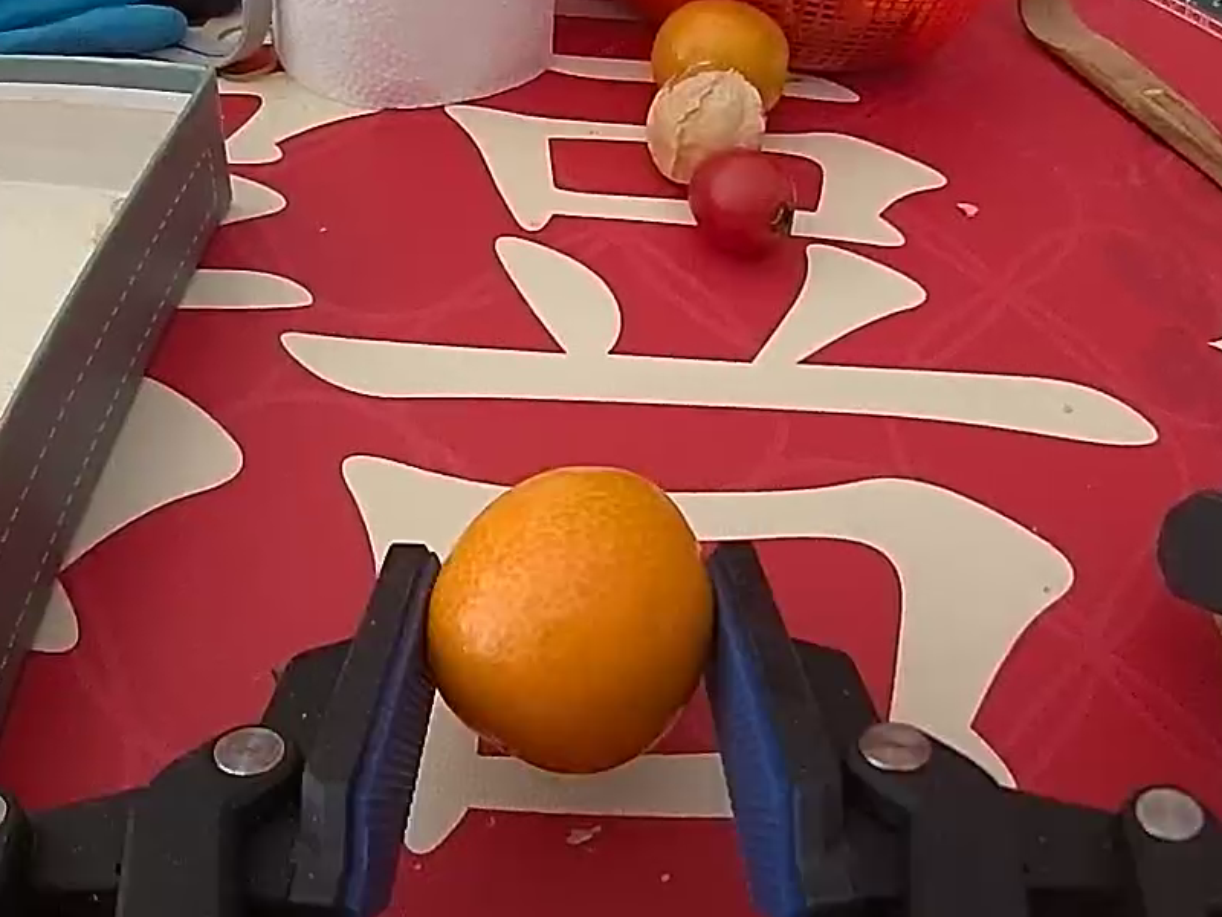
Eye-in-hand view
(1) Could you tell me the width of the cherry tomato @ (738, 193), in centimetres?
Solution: 2.3 cm
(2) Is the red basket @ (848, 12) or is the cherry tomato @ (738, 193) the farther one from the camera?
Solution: The red basket
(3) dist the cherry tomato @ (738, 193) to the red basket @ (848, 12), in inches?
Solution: 3.1 in
